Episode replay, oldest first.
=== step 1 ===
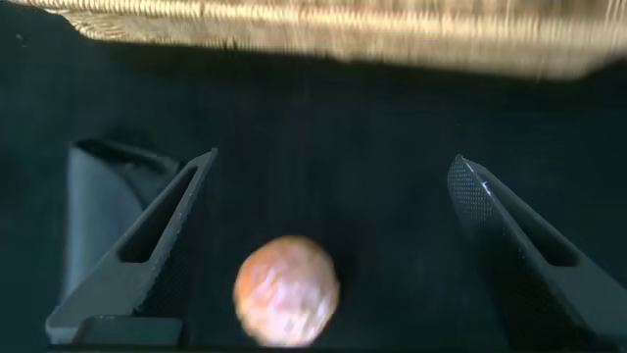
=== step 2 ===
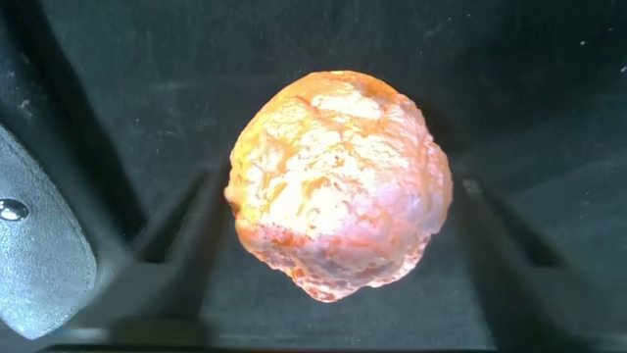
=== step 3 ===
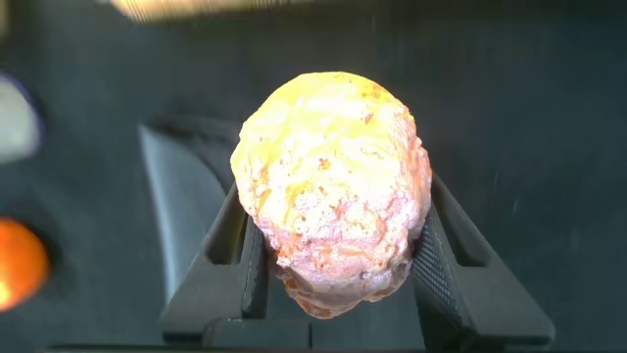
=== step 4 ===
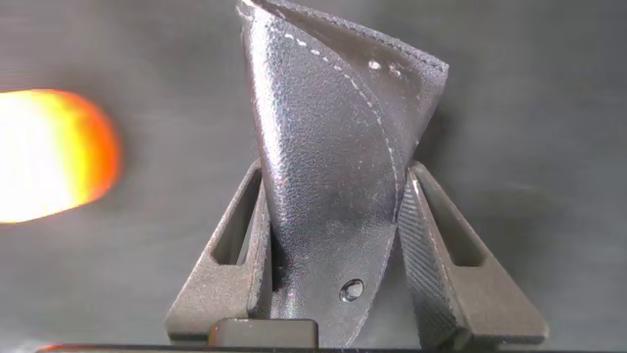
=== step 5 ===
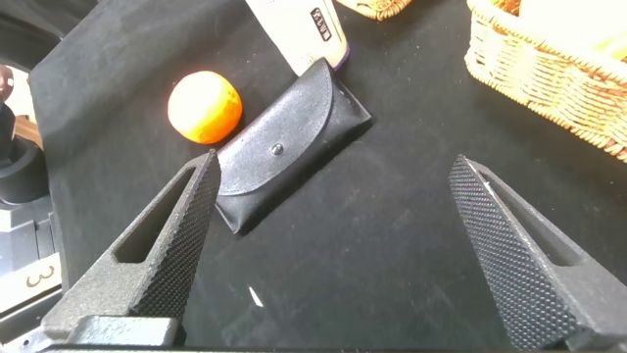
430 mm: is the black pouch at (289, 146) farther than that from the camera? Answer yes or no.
no
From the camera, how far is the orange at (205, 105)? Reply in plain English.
Depth: 314 mm.
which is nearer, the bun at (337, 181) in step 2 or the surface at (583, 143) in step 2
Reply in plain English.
The bun at (337, 181) in step 2 is closer to the camera.
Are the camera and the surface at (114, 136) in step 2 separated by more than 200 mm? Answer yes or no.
no
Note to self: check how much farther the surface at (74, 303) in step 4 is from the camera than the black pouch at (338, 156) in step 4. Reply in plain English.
197 mm.
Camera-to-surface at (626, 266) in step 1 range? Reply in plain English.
Around 225 mm.
